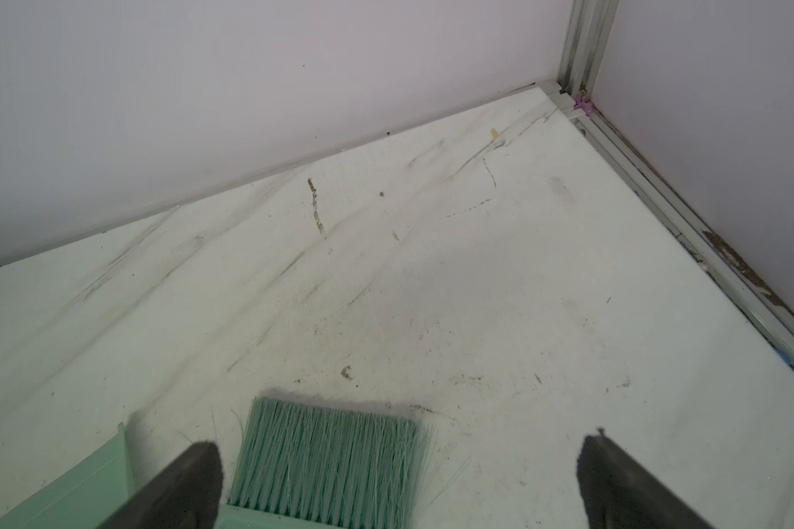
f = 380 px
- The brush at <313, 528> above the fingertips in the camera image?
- no
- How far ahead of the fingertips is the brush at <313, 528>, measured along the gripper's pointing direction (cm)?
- around 7.4 centimeters
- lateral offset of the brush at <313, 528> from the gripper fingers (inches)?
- left by 1.9 inches
